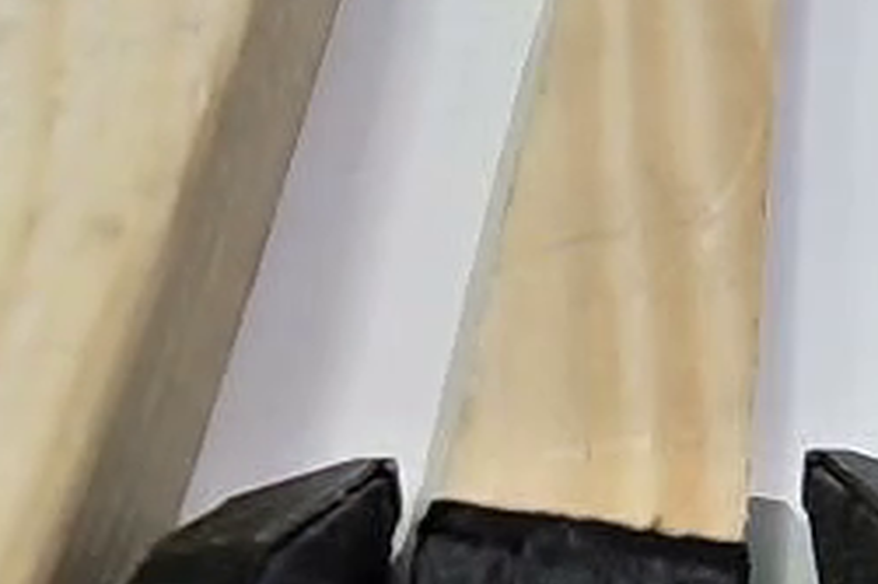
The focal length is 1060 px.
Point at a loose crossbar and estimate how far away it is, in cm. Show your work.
Location: (620, 201)
Edges: (483, 237), (766, 254)
Size in pixels = √((766 - 483)² + (254 - 237)²) = 284 px
Real size ≈ 2.8 cm
Distance = focal length · real size / size in pixels = 1060 · 2.8 / 284 = 10.5 cm
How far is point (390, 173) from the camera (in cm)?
11.9
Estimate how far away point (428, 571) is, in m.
0.088
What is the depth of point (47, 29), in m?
0.098
